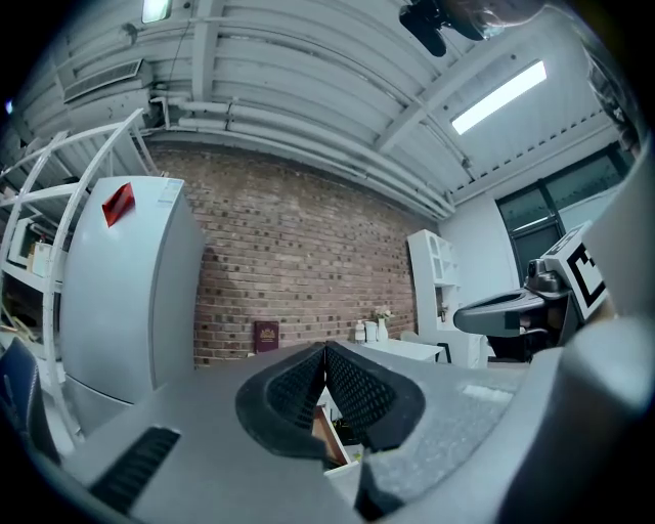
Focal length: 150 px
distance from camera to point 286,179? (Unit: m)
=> About 1.363 m
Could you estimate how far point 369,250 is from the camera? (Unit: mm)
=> About 1588 mm
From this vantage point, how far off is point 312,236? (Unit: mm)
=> About 1336 mm
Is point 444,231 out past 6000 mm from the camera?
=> No
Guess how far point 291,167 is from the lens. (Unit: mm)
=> About 1427 mm
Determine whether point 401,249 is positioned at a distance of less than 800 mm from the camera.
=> No
